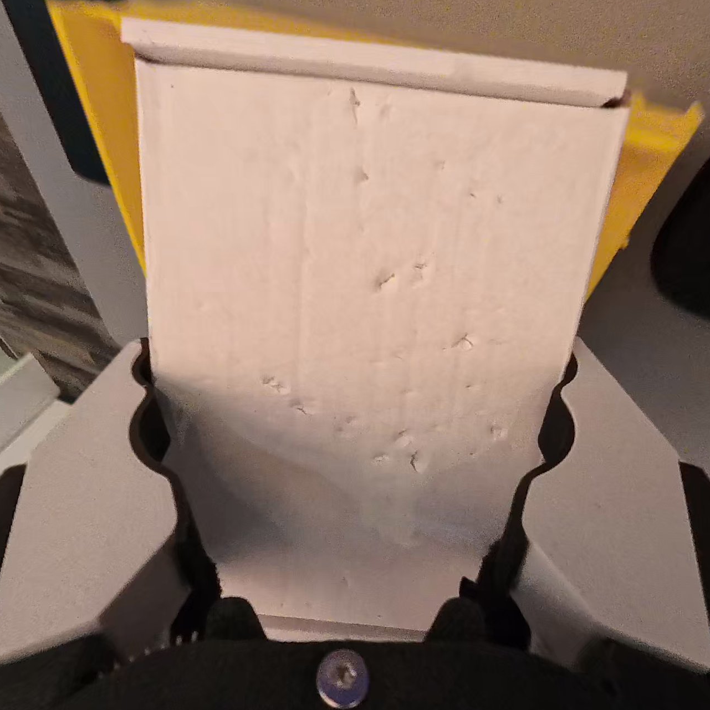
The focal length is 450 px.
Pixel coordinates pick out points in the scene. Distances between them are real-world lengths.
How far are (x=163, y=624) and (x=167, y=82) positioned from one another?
0.097 meters

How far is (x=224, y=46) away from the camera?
0.083 meters

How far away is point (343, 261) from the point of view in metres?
0.100

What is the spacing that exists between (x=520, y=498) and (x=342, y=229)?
64 mm

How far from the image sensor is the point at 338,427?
114mm

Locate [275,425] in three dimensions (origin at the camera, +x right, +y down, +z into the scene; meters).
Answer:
(-0.021, 0.018, 0.114)

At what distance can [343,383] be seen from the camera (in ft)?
0.360

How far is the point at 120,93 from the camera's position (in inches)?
10.18

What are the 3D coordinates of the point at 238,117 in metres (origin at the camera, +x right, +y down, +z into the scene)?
(-0.023, -0.047, 0.090)

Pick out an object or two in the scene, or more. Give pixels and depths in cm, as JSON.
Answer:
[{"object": "yellow bin", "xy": [96, 112], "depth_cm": 25.0}, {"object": "white mailer box", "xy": [372, 296], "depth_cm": 10.2}]

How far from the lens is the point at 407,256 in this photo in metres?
0.099

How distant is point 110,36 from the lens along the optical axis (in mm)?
240

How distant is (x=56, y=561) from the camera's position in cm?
6.6

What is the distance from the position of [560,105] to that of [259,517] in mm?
121
